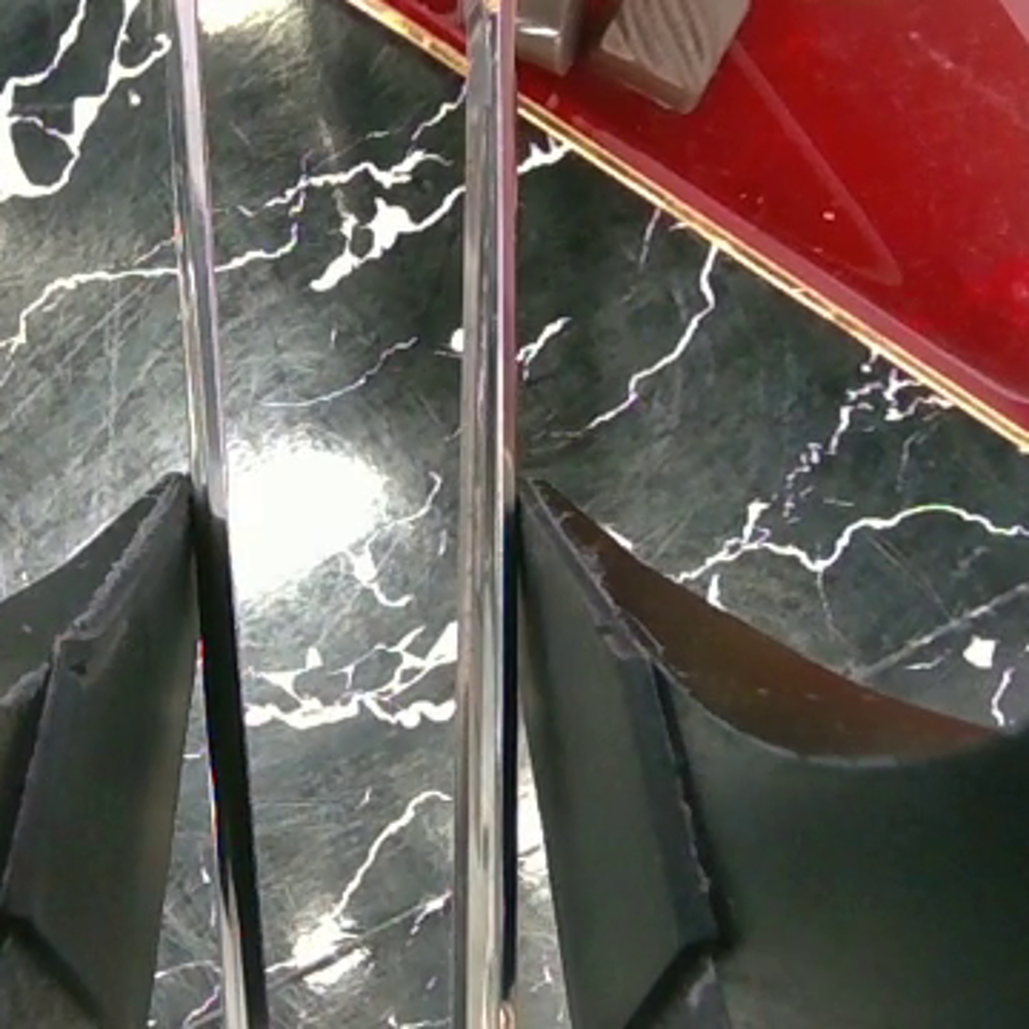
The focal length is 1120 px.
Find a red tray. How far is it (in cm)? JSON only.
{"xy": [978, 127], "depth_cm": 23.3}
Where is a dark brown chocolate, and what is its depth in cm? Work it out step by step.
Location: (675, 21)
Endpoints: (617, 3), (724, 57)
Size in the image = sqrt((724 - 617)^2 + (57 - 3)^2) = 120 px
Actual size: about 2.4 cm
Depth = focal length * actual size / size in the image = 1120 * 2.4 / 120 = 22.4 cm
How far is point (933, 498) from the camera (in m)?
0.247
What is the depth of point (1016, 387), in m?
0.238
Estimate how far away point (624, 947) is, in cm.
8.3
